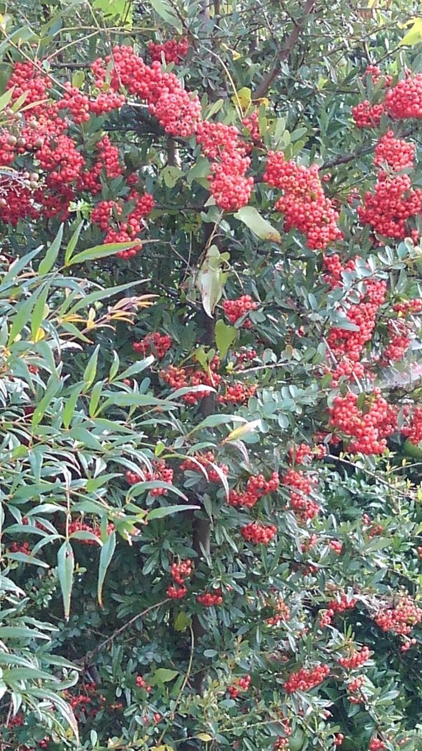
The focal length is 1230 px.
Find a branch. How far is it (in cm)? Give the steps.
Position in the image: (118, 633)
Edge pixels: (75, 664), (167, 597)
Size in the image = √((167 - 75)² + (664 - 597)²) = 114 px
Physical size ≈ 14.4 cm
Depth = focal length · physical size / size in the image = 1230 · 14.4 / 114 = 155.4 cm
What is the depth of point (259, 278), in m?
1.494
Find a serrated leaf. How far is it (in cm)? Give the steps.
Position in the image: (257, 224)
Edge pixels: (239, 209), (280, 241)
Size in the image = √((280 - 239)² + (241 - 209)²) = 52 px
Physical size ≈ 5.8 cm
Depth = focal length · physical size / size in the image = 1230 · 5.8 / 52 = 137.2 cm
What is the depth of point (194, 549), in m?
1.611
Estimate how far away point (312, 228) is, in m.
1.373
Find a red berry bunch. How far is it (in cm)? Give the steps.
Position in the image: (302, 200)
Edge pixels: (271, 151), (329, 241)
Size in the image = √((329 - 271)² + (241 - 151)²) = 107 px
Physical size ≈ 12.0 cm
Depth = focal length · physical size / size in the image = 1230 · 12.0 / 107 = 137.9 cm
